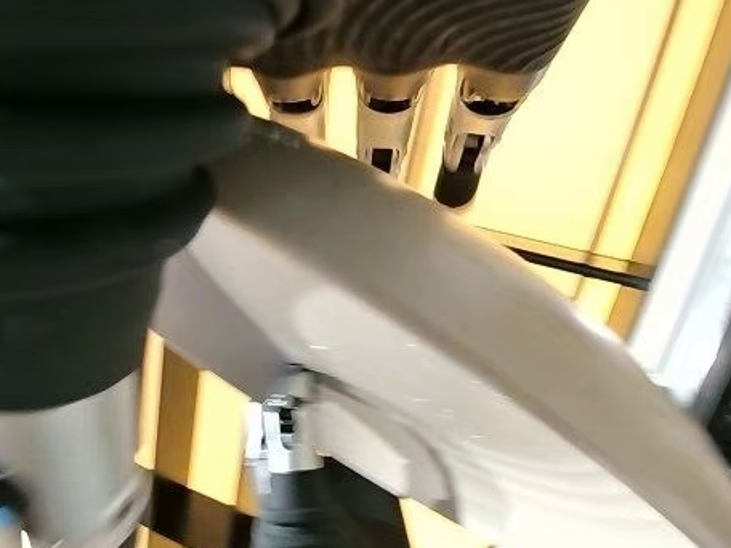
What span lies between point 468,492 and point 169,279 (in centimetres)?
12.3

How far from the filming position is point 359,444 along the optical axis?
0.518 ft

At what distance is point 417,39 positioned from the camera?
3.26 inches

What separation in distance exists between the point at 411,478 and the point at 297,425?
39mm

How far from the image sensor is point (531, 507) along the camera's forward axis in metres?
0.135

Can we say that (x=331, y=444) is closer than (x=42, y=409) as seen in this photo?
No

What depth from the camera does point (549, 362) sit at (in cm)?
6.9

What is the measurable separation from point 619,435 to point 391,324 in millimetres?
35

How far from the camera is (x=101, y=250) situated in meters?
0.050

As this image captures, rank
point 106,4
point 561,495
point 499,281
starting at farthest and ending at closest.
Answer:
1. point 561,495
2. point 499,281
3. point 106,4

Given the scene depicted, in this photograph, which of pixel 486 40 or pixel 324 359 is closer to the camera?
pixel 486 40

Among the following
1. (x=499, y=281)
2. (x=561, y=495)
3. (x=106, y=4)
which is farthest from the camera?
(x=561, y=495)

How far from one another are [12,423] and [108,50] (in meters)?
0.044

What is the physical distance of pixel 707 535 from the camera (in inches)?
2.99

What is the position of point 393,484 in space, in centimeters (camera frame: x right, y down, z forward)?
(0.9, 6.8, 15.8)

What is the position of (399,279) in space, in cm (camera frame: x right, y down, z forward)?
(0.4, 0.1, 6.5)

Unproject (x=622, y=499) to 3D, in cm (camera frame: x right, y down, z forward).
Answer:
(5.0, 4.4, 10.0)

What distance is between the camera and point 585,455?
67mm

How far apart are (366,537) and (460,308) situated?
0.126 m

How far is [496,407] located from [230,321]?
107 mm

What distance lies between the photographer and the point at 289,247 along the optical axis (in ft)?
0.206

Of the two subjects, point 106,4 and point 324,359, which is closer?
point 106,4

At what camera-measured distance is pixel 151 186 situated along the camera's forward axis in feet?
0.171
